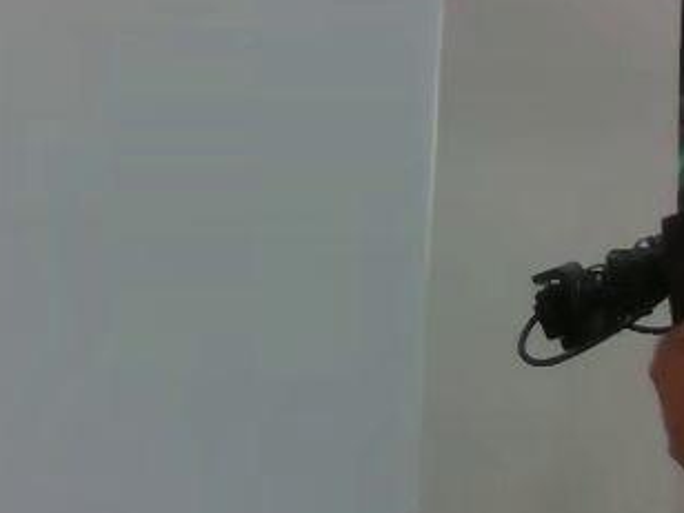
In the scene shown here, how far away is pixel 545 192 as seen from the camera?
1.982 metres

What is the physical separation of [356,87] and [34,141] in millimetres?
222

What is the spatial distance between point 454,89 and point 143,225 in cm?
118.0

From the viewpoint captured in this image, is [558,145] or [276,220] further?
[558,145]

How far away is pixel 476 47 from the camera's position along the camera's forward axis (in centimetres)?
202.8

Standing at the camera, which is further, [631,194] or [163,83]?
[631,194]

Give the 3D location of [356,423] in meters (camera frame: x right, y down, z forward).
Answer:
(0.009, 0.108, 0.872)

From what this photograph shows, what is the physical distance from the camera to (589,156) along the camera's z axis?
1996 mm

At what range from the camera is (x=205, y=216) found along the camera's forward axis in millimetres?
898

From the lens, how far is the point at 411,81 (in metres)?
0.942

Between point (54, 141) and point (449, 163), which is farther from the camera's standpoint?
point (449, 163)

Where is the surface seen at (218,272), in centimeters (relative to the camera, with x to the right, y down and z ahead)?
(-8.1, 1.0, 88.8)

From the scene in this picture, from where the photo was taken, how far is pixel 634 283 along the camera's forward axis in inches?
44.01

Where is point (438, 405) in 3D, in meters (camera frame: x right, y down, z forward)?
(0.136, 0.210, 1.911)

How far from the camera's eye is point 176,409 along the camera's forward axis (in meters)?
0.860

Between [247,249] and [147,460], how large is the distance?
0.155 m

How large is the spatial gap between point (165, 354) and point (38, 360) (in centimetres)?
8.2

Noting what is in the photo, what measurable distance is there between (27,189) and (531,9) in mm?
1292

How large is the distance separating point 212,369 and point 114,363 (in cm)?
6.3

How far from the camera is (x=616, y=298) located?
3.692ft

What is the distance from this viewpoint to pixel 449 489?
1.884 meters
